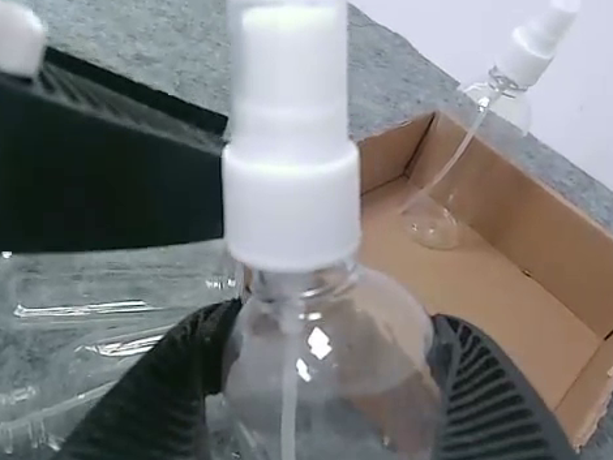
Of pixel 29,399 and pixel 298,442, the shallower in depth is pixel 298,442.
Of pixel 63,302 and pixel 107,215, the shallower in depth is pixel 107,215.
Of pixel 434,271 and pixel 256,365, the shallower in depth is pixel 256,365.
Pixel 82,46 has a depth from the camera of 37.3 cm.
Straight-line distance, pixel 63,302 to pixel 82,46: 19.5 cm.
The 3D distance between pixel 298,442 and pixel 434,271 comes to 22.6 cm.
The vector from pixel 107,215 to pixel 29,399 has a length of 14.9 cm.
